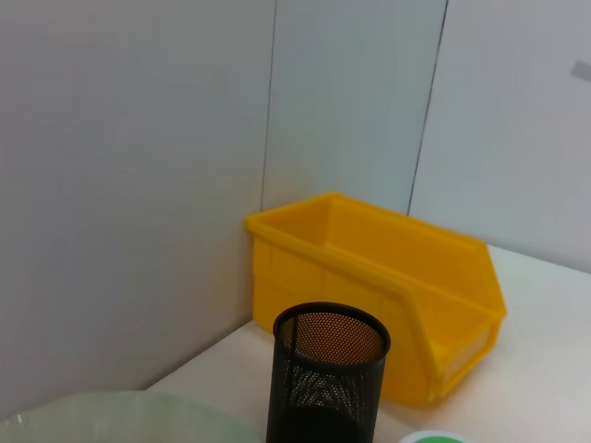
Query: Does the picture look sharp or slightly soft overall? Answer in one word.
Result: Soft
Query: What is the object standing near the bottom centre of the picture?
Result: It is a black mesh cup, like a pen holder.
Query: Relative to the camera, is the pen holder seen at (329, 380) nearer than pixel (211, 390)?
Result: Yes.
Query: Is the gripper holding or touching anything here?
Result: No gripper is clearly visible
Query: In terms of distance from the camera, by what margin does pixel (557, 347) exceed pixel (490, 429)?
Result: 5.2 inches.
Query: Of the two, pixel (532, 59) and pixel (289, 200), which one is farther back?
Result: Pixel (532, 59).
